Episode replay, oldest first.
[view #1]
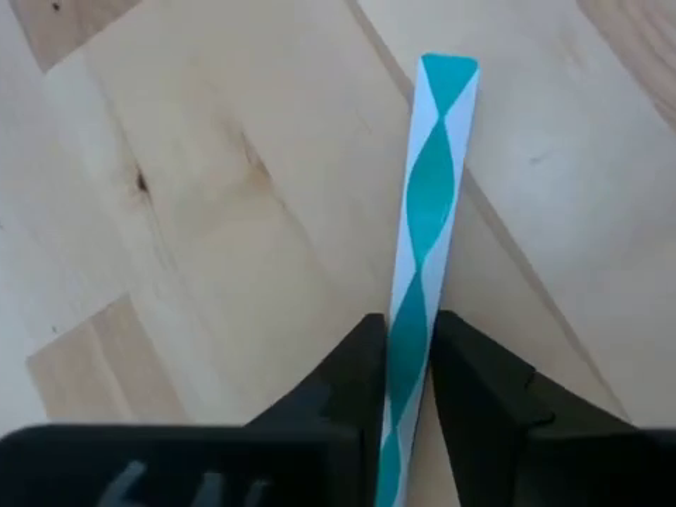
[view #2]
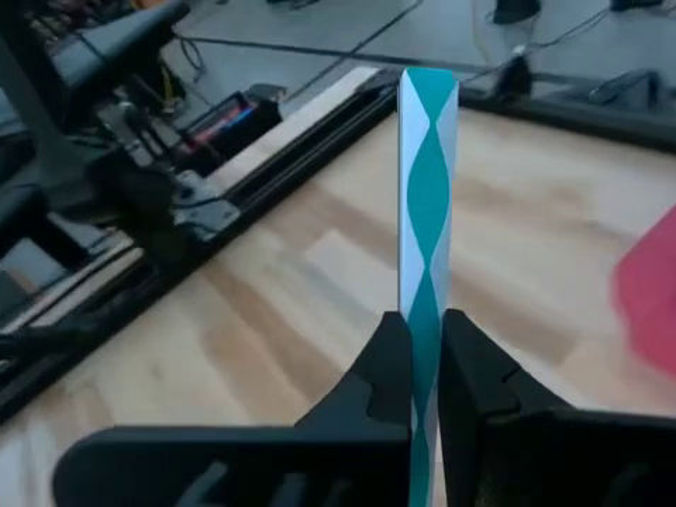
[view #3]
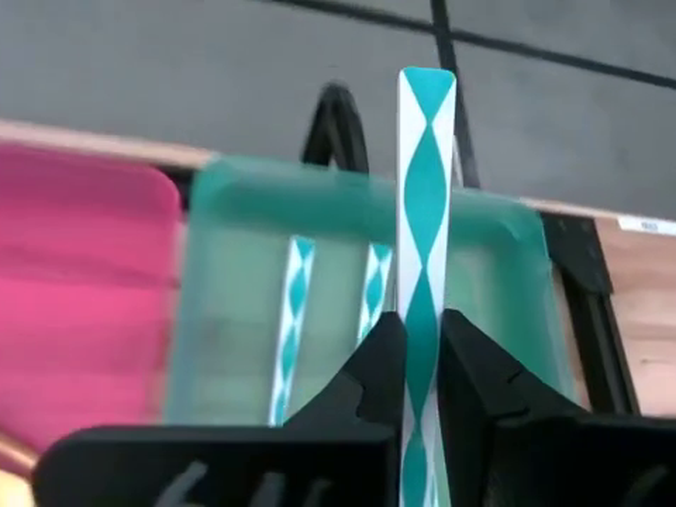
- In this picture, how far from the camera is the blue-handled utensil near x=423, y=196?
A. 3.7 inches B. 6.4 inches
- A. 3.7 inches
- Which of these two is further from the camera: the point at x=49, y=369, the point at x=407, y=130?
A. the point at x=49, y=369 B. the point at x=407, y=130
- A. the point at x=49, y=369
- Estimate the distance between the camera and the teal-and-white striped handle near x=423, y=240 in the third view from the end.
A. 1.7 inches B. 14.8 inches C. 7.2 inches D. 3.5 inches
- D. 3.5 inches
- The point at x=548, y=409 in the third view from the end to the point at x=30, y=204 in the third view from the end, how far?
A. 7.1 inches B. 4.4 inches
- B. 4.4 inches
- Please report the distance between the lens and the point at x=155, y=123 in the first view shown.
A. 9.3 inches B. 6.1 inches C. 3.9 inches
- C. 3.9 inches
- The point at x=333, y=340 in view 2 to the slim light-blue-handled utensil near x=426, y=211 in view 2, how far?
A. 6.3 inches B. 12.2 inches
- B. 12.2 inches
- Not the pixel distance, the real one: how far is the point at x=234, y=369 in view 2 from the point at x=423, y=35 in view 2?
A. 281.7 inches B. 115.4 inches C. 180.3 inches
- B. 115.4 inches
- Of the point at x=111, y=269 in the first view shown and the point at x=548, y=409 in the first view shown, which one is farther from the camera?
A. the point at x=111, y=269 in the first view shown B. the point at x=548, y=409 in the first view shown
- A. the point at x=111, y=269 in the first view shown
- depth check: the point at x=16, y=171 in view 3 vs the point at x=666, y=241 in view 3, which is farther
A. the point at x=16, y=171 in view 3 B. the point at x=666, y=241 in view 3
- B. the point at x=666, y=241 in view 3
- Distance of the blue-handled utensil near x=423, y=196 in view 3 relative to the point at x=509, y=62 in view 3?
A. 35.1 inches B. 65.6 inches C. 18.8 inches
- B. 65.6 inches
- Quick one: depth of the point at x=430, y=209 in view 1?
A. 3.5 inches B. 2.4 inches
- A. 3.5 inches
